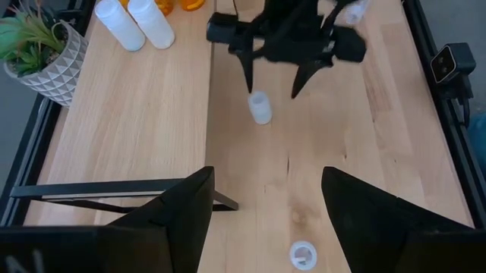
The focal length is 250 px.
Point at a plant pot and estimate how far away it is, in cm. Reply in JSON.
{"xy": [53, 82], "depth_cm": 41.4}
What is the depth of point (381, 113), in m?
0.391
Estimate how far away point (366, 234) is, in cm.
7.4
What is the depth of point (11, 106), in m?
0.512
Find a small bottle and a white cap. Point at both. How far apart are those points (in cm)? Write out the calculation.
Small bottle: at (146, 12), depth ≈ 28.3 cm
White cap: at (302, 249), depth ≈ 33.4 cm
Difference in the image plane ≈ 35.5 cm
Depth difference = 33.4 - 28.3 = 5.1 cm
Straight-line distance = √(difference in the image plane² + depth difference²) = √(35.5² + 5.1²) = 35.9 cm
